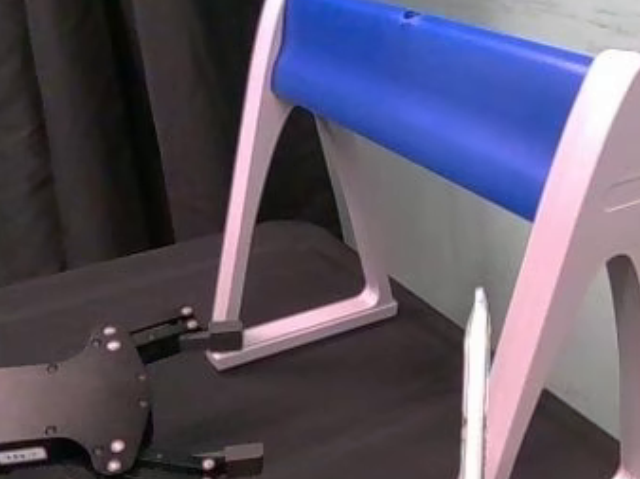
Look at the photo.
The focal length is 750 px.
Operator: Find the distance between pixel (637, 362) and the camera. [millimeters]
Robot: It's roughly 356 mm from the lens.
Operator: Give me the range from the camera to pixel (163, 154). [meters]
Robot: Around 0.900 m.
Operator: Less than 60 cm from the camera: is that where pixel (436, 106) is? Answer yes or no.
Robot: yes
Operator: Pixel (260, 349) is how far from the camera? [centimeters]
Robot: That's 58.3 cm.
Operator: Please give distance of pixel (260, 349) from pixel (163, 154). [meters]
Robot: 0.389 m
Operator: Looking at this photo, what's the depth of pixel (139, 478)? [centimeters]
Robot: About 34.0 cm from the camera.
